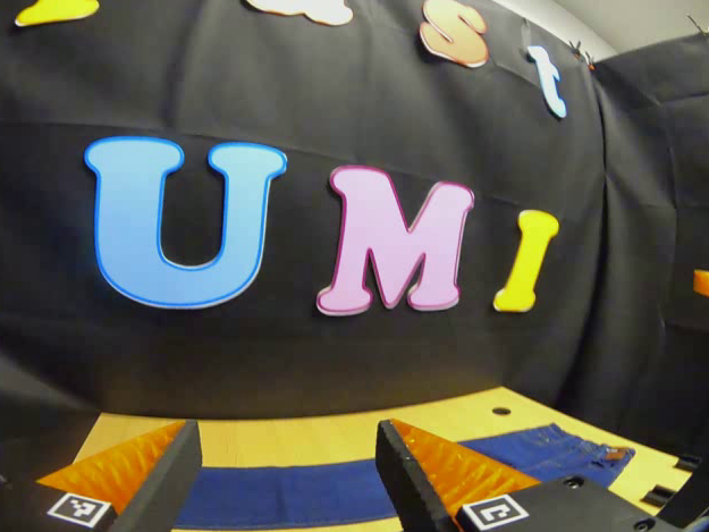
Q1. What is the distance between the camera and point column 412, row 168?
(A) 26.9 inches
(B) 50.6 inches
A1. A

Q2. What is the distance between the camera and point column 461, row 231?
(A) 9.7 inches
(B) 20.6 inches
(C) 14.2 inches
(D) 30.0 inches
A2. D

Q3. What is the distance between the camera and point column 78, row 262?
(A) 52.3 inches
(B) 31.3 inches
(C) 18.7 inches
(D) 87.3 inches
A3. C

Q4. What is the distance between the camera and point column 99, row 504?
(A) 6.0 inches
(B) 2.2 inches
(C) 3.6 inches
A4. B

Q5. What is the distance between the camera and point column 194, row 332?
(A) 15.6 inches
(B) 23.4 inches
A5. B

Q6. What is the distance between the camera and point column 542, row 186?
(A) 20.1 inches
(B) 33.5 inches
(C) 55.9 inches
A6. B

